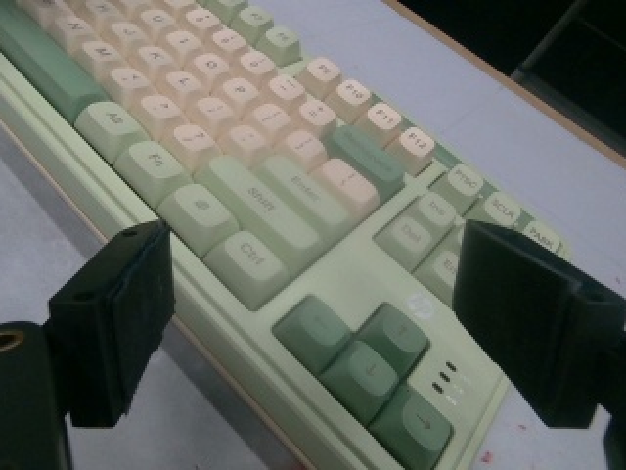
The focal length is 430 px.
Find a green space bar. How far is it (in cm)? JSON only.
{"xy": [30, 47], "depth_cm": 15.8}
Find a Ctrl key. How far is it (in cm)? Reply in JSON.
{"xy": [243, 261], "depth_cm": 13.0}
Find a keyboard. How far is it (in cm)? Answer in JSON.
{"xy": [194, 126], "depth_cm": 15.9}
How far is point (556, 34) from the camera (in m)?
1.35
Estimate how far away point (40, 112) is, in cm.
15.0
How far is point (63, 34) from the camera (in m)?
0.17
